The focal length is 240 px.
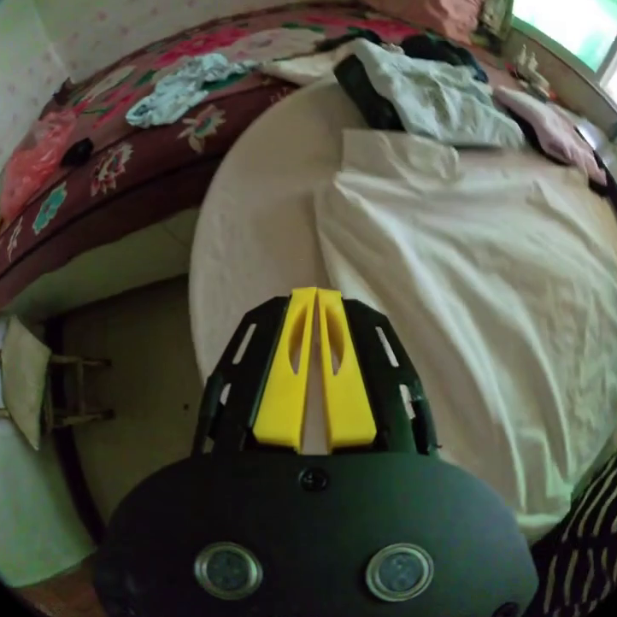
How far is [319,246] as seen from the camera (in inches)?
9.93

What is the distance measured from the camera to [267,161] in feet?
0.94

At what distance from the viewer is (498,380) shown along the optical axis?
0.21 metres

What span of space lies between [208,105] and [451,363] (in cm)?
67.7

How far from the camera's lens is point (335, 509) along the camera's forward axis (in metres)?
0.04

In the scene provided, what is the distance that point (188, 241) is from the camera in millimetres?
631

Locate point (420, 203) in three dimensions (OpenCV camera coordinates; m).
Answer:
(0.139, -0.129, 0.260)

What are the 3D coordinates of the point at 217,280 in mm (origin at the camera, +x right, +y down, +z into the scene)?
(-99, -29, 248)

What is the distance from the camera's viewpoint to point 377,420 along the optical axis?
66mm

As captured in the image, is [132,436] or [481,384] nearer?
[481,384]

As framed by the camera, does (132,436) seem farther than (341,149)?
Yes

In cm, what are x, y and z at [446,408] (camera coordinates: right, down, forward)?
(13.8, 10.2, 20.6)

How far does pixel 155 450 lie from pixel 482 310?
4.190ft

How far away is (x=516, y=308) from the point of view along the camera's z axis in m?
0.22

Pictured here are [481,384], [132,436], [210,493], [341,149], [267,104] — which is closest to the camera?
[210,493]

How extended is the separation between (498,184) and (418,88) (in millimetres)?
190

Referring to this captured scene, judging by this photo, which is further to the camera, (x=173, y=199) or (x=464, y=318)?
(x=173, y=199)

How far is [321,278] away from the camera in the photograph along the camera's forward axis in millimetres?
243

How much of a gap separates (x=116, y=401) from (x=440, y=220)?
140.6cm

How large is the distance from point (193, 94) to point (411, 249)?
650 millimetres

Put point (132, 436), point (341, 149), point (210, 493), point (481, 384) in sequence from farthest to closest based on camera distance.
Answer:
point (132, 436) → point (341, 149) → point (481, 384) → point (210, 493)

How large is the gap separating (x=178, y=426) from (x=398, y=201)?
112.8cm

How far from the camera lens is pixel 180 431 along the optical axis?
2.903 feet
